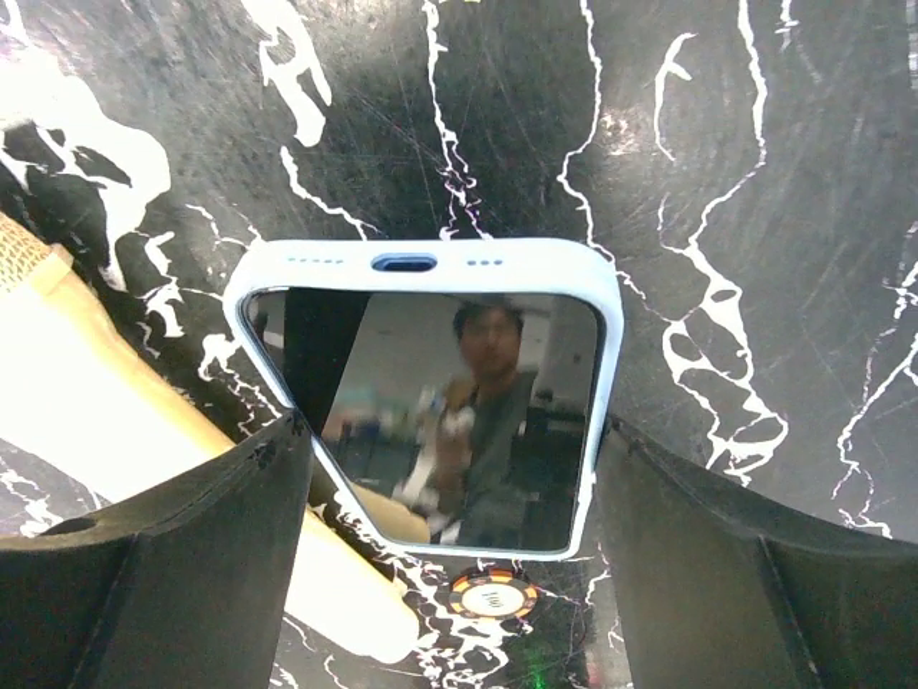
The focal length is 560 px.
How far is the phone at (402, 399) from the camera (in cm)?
12.9
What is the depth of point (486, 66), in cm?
12.4
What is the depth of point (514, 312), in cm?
10.4
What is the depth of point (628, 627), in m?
0.12
